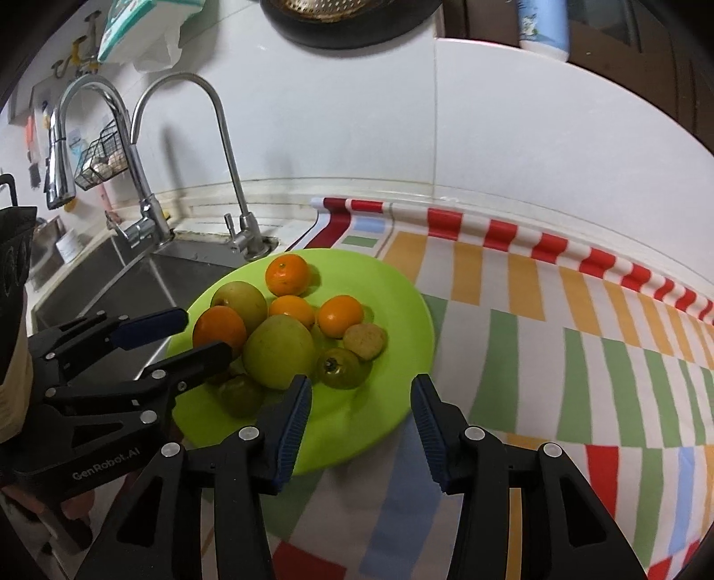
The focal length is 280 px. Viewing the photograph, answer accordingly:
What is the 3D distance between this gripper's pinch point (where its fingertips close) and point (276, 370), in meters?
0.061

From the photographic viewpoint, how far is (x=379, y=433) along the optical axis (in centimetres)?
14.4

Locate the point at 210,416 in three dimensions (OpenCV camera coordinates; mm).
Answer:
(-103, 75, 158)

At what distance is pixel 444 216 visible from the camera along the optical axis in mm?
297

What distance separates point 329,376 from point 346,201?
241 mm

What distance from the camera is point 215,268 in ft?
1.153

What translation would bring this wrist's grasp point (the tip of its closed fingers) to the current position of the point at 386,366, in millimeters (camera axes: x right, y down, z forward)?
(17, 4, 56)

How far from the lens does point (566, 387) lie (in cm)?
16.6

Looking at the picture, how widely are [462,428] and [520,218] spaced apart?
0.292 metres

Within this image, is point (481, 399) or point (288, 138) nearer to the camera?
point (481, 399)

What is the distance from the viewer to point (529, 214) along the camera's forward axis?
27.3 cm

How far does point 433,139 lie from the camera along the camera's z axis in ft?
0.865

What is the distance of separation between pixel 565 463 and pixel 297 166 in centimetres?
41.3

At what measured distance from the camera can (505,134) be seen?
226 millimetres

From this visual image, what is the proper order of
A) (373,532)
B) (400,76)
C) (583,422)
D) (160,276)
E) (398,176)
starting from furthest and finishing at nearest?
(160,276)
(398,176)
(400,76)
(583,422)
(373,532)

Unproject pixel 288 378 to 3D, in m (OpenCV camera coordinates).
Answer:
(-0.045, 0.044, 0.162)

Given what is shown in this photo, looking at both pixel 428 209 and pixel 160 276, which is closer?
pixel 428 209

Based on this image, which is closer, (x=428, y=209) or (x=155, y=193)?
(x=428, y=209)

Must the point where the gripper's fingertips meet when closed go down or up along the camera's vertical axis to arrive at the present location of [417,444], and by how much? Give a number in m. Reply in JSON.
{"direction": "down", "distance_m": 0.049}

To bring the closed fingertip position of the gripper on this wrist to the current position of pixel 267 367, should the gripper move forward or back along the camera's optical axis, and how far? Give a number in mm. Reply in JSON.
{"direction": "forward", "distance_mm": 30}

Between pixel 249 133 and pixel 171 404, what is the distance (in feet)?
1.298

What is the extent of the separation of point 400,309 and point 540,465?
0.168m

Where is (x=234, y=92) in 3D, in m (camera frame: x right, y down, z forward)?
(-0.188, -0.319, 0.284)

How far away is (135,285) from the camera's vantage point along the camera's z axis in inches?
13.89

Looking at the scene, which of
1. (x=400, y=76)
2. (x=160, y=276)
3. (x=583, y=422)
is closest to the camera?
(x=583, y=422)

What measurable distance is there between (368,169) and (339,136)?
0.192ft

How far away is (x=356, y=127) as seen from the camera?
28.4 cm
